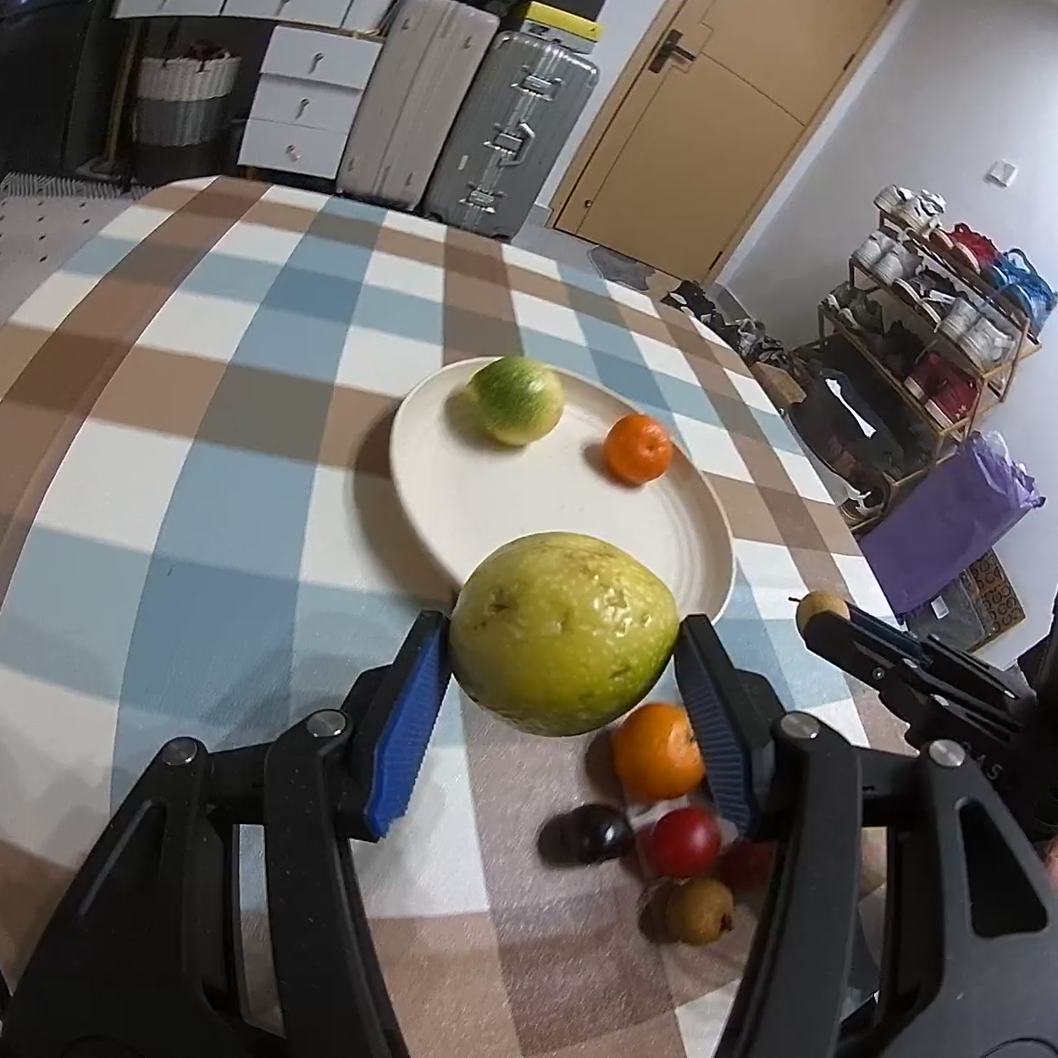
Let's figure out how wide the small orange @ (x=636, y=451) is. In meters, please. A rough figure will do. Approximately 0.04 meters.
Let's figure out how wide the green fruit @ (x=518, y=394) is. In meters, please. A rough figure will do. Approximately 0.05 meters.
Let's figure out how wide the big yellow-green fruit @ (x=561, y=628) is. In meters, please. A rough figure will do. Approximately 0.05 meters.
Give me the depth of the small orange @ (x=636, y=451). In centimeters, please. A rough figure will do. 31 centimeters or so.
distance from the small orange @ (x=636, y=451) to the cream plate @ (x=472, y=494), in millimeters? The distance is about 105 millimeters.
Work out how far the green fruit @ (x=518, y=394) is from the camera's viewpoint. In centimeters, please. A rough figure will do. I'd say 27 centimeters.
